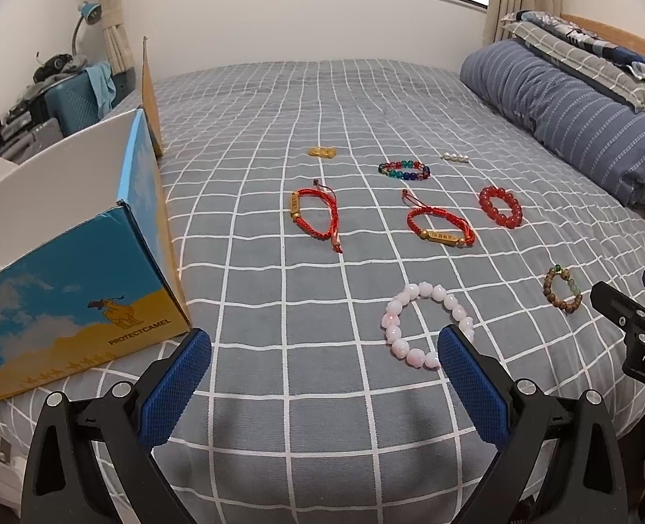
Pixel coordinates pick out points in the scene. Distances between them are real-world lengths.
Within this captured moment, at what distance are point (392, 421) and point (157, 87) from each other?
4.360 feet

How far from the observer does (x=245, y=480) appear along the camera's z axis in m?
0.120

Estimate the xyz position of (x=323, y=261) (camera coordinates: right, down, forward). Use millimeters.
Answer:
(1, 0, 236)

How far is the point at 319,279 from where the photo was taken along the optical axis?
224mm

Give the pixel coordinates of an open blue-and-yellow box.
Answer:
(66, 293)

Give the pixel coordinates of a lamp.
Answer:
[85,15]

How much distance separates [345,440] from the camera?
13.5 centimetres

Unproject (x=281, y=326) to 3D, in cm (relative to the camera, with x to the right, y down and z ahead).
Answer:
(-2.9, 4.5, 19.4)

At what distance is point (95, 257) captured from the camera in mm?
113

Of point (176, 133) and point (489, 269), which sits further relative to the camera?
point (176, 133)

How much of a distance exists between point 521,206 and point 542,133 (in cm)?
48.5

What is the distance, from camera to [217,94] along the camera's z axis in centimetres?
77.4

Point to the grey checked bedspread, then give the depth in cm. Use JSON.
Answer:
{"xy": [326, 411], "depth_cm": 14.8}

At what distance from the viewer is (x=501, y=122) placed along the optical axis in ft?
2.095

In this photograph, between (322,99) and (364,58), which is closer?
(322,99)

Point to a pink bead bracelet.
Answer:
[426,327]

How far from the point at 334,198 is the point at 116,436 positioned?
279 millimetres

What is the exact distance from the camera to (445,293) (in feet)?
0.667

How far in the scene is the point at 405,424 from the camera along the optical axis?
138mm

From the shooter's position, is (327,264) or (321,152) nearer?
(327,264)

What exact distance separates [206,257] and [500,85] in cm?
98.6
